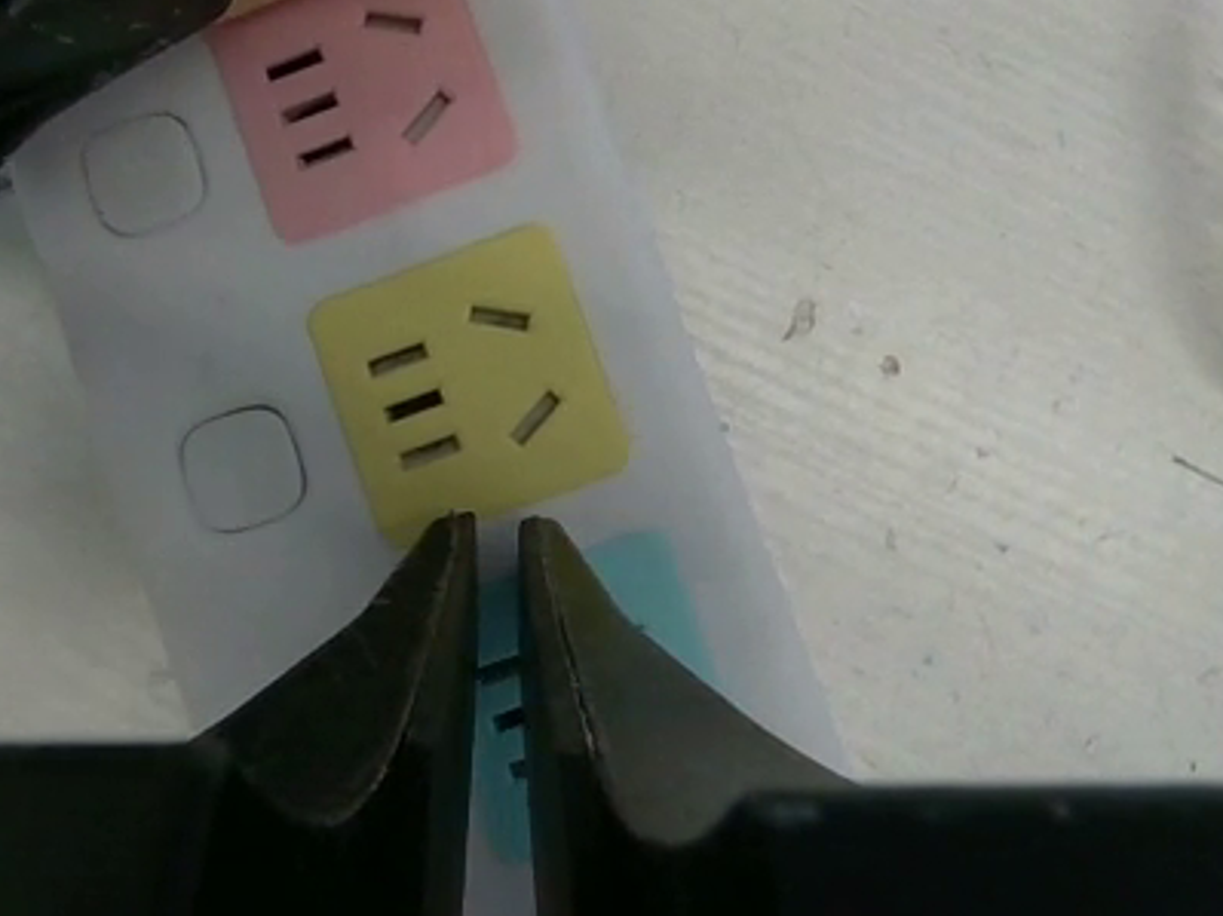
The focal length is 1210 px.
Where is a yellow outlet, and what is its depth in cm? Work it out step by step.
Pixel: (464, 372)
Edge pixels: (423, 263), (512, 508)
Apparent size = sqrt((512 - 423)^2 + (508 - 263)^2) = 261 px
Real size ≈ 3.3 cm
Depth = focal length * real size / apparent size = 1210 * 3.3 / 261 = 15.3 cm
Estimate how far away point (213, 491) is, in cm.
15.4
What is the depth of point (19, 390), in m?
0.191
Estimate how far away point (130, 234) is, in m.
0.157
